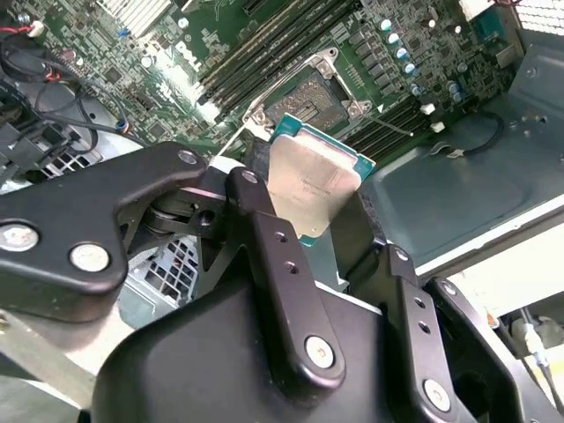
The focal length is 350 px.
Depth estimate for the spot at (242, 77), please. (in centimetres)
About 30.0 centimetres

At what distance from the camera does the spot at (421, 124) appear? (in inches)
About 12.6 inches

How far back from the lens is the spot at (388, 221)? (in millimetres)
About 290 millimetres

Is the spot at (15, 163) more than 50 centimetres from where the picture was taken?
No

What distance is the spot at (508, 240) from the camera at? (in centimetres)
About 20.7 centimetres

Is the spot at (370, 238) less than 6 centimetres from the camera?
No

